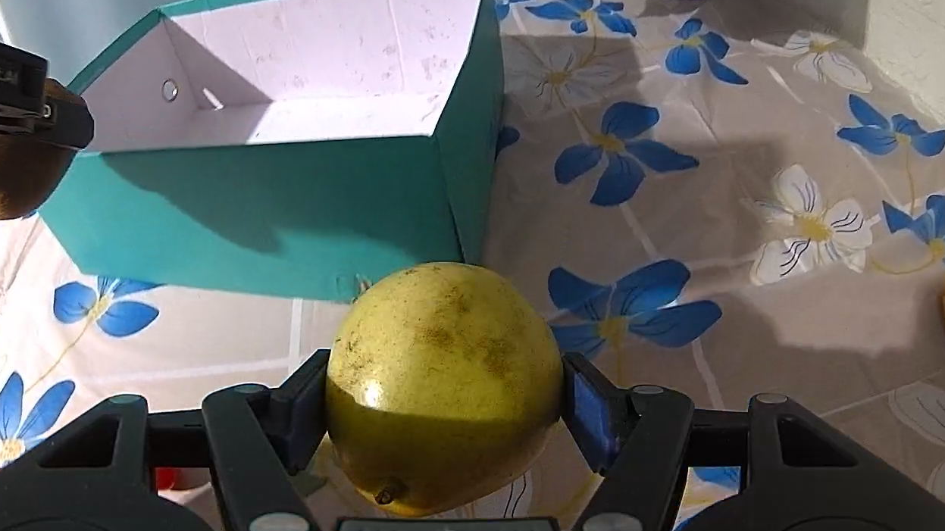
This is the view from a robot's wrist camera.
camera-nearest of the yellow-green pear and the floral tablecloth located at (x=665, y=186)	yellow-green pear
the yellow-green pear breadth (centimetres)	5.2
